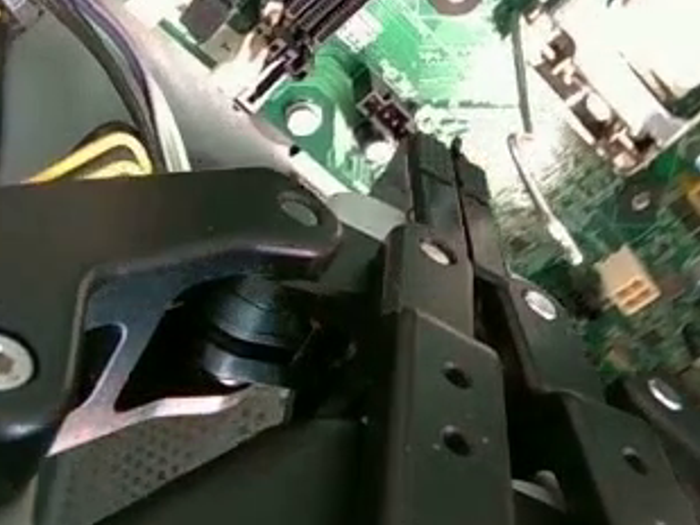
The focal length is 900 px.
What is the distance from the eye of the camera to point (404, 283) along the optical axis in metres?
0.110

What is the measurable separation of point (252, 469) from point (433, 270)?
0.047 meters

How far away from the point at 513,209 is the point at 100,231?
0.460ft

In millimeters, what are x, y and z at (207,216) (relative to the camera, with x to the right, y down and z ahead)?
(-16, -5, 104)

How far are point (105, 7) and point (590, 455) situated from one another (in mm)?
130

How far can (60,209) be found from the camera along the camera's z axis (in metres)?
0.093

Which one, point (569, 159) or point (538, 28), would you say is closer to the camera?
point (538, 28)

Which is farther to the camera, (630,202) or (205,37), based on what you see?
(630,202)

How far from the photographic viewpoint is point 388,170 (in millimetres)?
157

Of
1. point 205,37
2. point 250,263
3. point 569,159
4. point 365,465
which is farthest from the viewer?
point 569,159

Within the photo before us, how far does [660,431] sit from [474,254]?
1.50 inches

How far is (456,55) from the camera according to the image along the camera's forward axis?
191mm

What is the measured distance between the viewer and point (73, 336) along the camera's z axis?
0.260 feet

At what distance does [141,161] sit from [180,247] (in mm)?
85

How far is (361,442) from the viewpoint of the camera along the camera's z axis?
8.6cm

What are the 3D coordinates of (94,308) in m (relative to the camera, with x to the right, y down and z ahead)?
(-0.025, 0.005, 0.088)

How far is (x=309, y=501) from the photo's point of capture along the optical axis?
0.078 m

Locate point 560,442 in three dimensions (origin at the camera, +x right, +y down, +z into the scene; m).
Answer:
(0.023, 0.020, 0.097)

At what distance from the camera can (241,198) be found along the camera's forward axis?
11.1 centimetres

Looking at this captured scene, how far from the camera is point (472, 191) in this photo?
0.500 feet

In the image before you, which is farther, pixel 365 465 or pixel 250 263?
pixel 250 263

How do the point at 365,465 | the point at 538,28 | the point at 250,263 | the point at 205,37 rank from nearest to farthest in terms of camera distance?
the point at 365,465 < the point at 250,263 < the point at 205,37 < the point at 538,28

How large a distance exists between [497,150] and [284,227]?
107 mm
